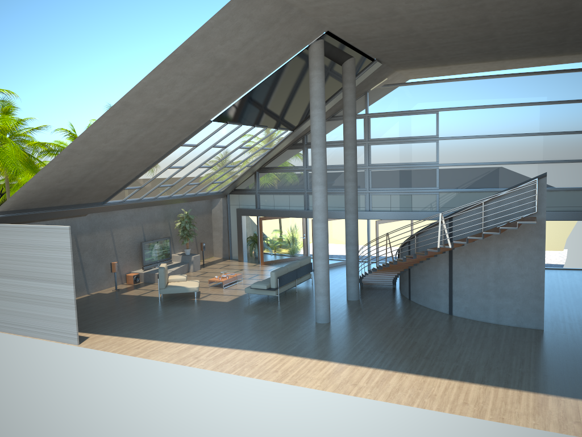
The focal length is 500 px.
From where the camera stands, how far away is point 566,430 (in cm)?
732

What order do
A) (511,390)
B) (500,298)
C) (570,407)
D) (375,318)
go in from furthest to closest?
(375,318) > (500,298) > (511,390) > (570,407)

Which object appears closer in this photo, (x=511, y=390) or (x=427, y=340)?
(x=511, y=390)

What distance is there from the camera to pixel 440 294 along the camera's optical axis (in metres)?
13.3

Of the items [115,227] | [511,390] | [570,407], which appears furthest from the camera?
[115,227]

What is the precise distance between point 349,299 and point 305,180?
619 centimetres

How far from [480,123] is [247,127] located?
305 inches

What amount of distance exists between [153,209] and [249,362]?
34.6ft

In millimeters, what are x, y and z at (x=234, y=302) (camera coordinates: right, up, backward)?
(-1679, -2490, -14968)

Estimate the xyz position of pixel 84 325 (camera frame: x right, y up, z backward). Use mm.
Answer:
(-5381, -2783, -13165)

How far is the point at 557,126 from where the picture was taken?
1607 centimetres

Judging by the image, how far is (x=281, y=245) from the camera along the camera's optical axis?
21060 millimetres

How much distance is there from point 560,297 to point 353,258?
599 centimetres

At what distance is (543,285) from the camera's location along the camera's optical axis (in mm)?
11588

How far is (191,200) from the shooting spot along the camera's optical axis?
64.9ft

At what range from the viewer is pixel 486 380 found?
908 cm

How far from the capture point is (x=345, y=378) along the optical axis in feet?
30.7

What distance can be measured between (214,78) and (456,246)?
6.96 m

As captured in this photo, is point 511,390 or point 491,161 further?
point 491,161

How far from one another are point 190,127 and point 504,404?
9.67 meters

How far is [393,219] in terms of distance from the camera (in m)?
17.8

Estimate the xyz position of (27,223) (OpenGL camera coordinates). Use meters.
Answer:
(-7.60, -0.16, -14.54)

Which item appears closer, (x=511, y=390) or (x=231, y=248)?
(x=511, y=390)
